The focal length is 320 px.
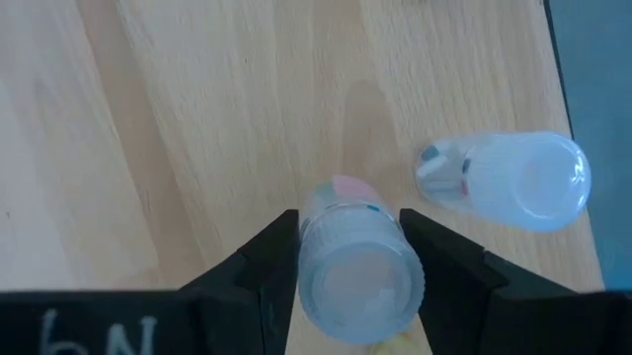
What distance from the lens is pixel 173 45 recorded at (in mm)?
141

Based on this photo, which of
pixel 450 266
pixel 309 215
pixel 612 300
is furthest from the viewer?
pixel 309 215

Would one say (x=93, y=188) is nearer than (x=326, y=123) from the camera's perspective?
No

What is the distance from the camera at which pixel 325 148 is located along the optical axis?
151 mm

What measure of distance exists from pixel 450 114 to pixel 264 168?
95mm

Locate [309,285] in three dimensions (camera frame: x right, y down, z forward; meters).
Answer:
(-0.001, 0.027, 0.079)

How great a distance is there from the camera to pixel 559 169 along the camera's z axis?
10.0 cm

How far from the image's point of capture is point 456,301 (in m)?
0.07

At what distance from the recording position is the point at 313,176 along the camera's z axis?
5.94 inches

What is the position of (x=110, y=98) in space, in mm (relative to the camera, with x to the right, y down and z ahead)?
(-115, -44, 180)

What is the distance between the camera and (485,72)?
0.16 m

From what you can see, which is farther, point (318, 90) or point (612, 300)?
point (318, 90)

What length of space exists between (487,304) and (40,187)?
221 millimetres

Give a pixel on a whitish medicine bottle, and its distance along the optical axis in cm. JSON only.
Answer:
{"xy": [352, 261], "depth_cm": 7.8}

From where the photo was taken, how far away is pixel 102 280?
0.605ft

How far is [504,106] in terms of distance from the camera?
159 mm

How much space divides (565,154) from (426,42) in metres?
0.08

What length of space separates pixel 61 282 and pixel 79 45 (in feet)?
0.44
